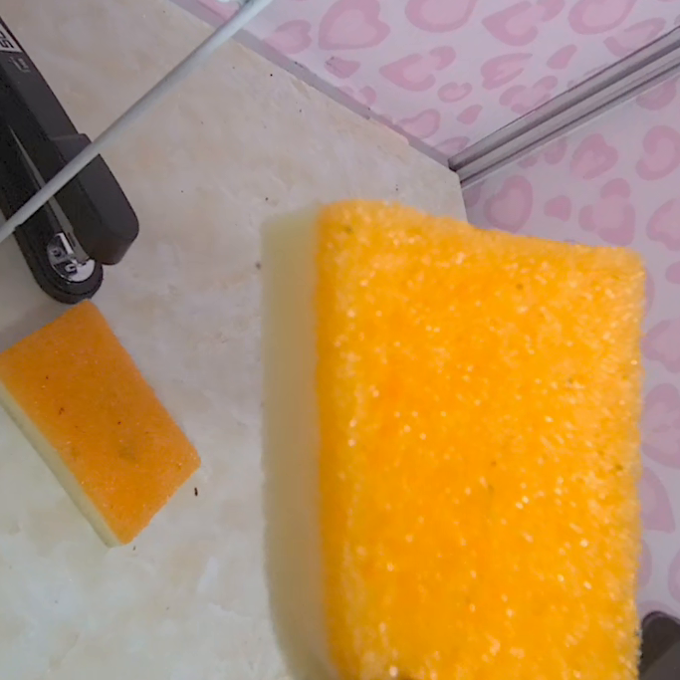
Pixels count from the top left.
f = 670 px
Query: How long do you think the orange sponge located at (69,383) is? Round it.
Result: 11 cm
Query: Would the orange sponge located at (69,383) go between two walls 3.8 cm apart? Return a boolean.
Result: False
